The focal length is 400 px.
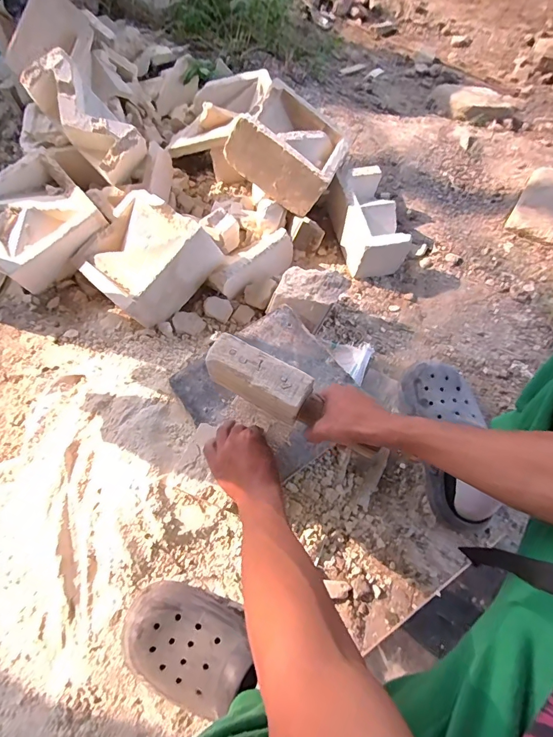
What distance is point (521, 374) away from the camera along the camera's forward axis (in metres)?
0.716

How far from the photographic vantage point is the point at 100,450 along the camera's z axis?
1.959 ft

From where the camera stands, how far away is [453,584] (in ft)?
1.573

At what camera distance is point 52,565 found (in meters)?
0.534

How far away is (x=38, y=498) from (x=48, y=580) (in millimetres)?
114

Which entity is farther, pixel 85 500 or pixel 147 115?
pixel 147 115

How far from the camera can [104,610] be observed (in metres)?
0.512

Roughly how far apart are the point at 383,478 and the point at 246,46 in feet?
3.812

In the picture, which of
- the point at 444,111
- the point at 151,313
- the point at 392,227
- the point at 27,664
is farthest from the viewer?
the point at 444,111

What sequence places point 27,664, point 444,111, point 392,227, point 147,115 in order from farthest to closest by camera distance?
point 444,111, point 147,115, point 392,227, point 27,664

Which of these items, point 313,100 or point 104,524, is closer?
point 104,524

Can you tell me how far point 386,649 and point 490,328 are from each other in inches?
22.88

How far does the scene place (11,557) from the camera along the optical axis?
0.555 meters

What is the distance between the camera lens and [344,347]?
0.738 m

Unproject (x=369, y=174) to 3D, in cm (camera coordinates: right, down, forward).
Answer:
(18.8, -39.3, 80.2)

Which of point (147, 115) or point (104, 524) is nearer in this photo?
point (104, 524)

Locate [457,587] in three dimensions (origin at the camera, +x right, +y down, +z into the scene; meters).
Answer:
(0.218, 0.264, 0.477)

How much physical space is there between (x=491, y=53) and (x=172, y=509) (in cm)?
196.9

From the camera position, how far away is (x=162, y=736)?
497 millimetres

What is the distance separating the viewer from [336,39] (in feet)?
4.932

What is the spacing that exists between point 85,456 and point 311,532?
36.0 centimetres

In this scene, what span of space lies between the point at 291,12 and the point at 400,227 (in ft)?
3.979

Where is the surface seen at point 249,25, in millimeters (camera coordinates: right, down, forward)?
(-74, -950, 1097)
